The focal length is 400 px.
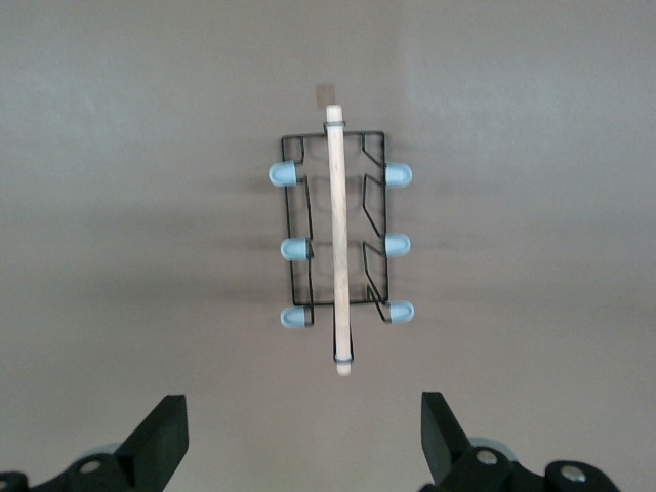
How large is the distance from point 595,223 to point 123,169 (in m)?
0.63

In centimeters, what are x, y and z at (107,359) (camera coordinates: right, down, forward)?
(-32.6, 15.8, 57.4)

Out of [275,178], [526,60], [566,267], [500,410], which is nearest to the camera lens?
[275,178]

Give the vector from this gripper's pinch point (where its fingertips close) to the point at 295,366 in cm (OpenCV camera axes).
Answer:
(-4.1, 10.6, 41.2)

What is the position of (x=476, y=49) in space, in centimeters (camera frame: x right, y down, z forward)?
(17.7, -24.5, 48.1)

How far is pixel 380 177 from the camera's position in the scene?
1.689ft

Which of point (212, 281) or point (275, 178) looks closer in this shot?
point (275, 178)

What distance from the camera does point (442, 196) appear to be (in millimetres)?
521

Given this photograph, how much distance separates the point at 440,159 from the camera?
51.0 centimetres

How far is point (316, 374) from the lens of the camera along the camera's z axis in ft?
1.90

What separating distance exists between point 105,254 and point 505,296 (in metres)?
0.56

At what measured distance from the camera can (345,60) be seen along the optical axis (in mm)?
484

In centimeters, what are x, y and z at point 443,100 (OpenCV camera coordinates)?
(14.0, -18.7, 49.4)

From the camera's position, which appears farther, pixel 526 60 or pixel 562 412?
pixel 562 412

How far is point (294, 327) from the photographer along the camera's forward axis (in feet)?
1.84

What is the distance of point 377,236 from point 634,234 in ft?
1.14

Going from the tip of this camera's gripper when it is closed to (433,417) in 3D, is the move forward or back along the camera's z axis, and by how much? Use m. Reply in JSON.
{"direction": "back", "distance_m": 0.034}

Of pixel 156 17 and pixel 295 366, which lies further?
pixel 295 366

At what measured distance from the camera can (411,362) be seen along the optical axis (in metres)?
0.57

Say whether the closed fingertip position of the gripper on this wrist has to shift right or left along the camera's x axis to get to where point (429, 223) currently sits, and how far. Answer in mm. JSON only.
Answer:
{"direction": "right", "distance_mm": 142}

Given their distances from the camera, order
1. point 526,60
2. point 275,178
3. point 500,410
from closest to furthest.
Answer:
point 275,178 < point 526,60 < point 500,410

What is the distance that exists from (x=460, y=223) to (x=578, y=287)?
19.3 cm

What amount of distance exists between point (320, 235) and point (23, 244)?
1.327ft

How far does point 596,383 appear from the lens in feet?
1.91

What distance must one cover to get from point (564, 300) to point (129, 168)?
2.020 ft

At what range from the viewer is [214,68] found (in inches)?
19.12

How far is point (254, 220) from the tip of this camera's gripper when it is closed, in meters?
0.39
